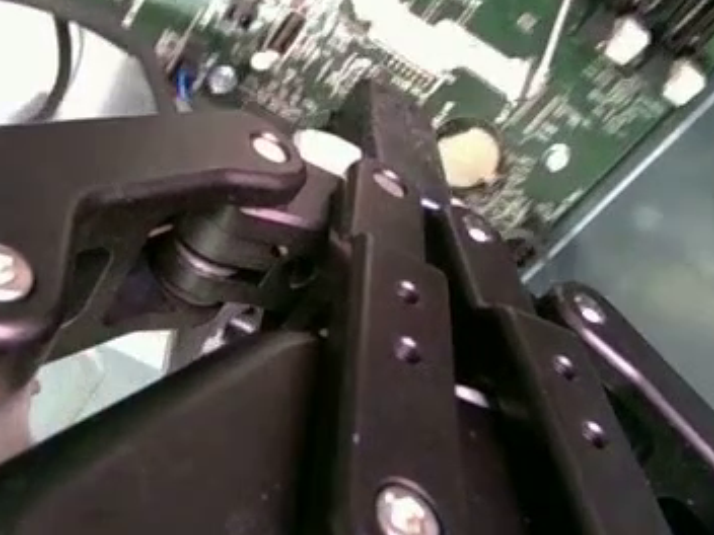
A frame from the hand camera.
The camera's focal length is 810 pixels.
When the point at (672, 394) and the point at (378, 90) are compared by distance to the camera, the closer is the point at (672, 394).
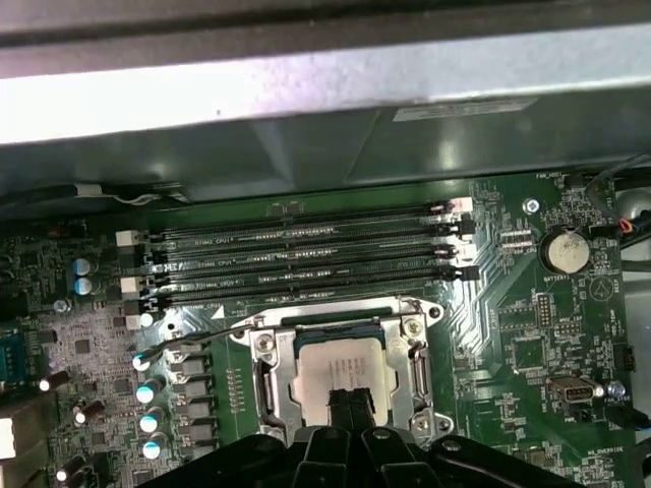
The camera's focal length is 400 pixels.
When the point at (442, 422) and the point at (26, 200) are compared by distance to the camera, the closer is the point at (26, 200).
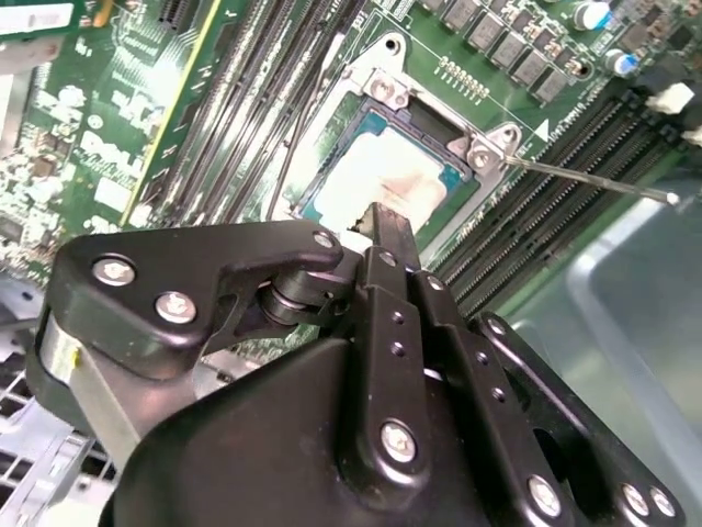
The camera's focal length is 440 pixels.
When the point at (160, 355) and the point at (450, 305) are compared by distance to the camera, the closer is the point at (160, 355).
